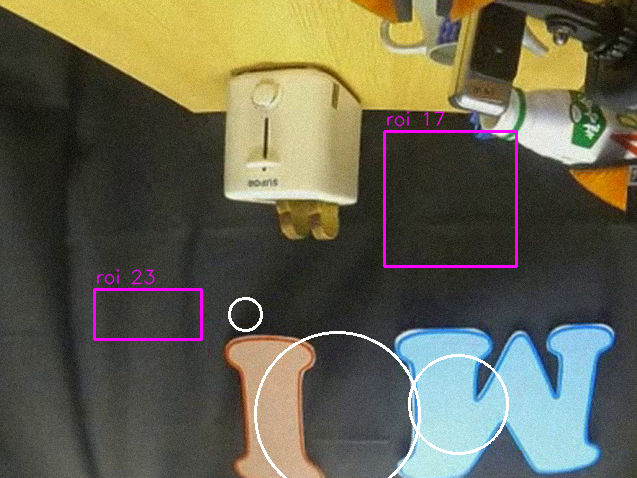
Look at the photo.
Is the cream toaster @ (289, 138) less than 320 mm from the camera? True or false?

false

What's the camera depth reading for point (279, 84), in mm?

approximately 547 mm

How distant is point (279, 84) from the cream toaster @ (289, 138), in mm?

approximately 70 mm

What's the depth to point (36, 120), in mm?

approximately 658 mm

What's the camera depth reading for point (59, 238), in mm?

approximately 735 mm

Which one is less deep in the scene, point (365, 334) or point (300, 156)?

point (300, 156)

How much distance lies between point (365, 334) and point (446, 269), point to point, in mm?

approximately 171 mm

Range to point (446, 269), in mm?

approximately 772 mm

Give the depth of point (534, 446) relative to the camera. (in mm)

approximately 760 mm

